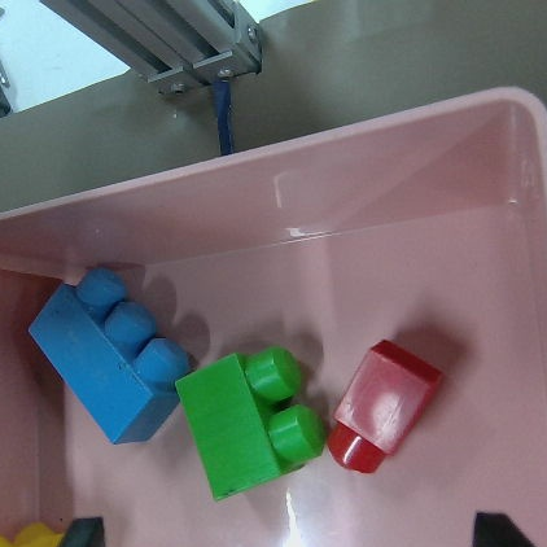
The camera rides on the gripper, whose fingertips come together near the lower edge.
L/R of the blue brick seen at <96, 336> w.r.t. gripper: Left.
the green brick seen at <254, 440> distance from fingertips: 12.9 centimeters.
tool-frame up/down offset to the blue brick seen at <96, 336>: Up 2.3 centimeters.
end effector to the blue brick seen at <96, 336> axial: 18.4 centimeters.
